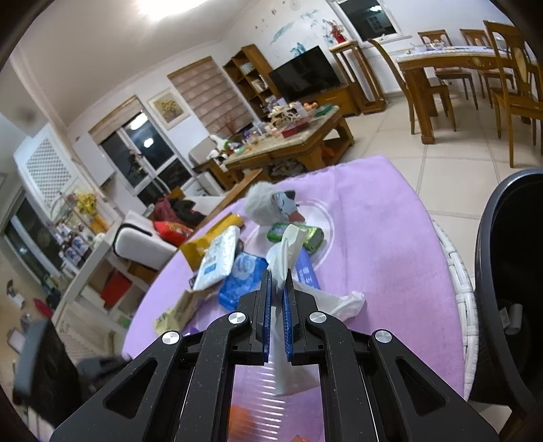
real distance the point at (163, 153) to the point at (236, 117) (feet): 5
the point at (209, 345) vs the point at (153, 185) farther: point at (153, 185)
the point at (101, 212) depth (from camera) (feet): 5
